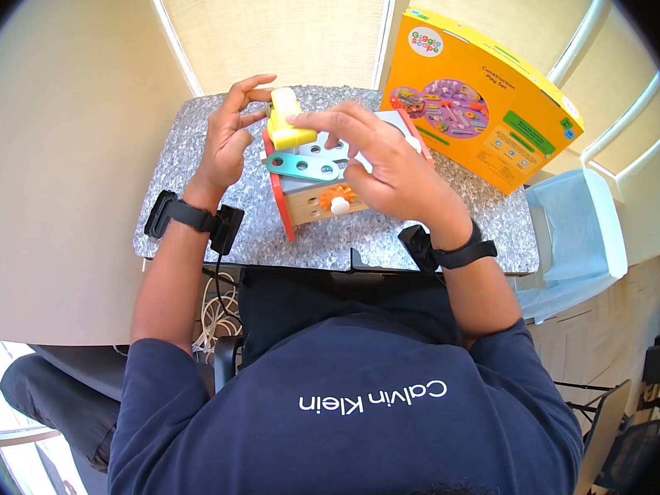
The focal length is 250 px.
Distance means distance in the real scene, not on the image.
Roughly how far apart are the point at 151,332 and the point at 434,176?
14.76 inches

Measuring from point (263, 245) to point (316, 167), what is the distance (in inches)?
7.72

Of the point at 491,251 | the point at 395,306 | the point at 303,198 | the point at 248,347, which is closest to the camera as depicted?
the point at 491,251

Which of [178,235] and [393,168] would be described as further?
[178,235]

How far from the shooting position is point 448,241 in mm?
238

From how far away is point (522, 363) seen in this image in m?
0.214

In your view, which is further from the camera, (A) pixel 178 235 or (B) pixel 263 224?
(B) pixel 263 224

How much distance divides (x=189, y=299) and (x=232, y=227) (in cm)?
11.5

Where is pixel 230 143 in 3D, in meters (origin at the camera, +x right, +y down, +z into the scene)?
(-0.107, -0.114, 0.243)

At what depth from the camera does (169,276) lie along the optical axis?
260mm

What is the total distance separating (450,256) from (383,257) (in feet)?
0.698

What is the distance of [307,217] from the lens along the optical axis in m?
0.402

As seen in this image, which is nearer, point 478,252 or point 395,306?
point 478,252

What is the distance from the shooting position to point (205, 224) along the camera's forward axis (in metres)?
0.289

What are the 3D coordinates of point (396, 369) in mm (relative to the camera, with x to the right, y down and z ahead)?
(67, 120, 224)

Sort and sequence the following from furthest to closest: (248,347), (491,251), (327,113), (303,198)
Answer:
1. (248,347)
2. (303,198)
3. (491,251)
4. (327,113)

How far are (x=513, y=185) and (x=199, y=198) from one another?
638mm

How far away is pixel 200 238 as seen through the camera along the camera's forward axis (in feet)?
0.945

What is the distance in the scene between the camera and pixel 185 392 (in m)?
0.208

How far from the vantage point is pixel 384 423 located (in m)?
0.160

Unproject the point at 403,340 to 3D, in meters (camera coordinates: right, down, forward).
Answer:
(0.093, 0.115, 0.292)

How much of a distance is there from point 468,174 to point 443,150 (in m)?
0.084

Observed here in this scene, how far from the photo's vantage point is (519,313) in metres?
0.273
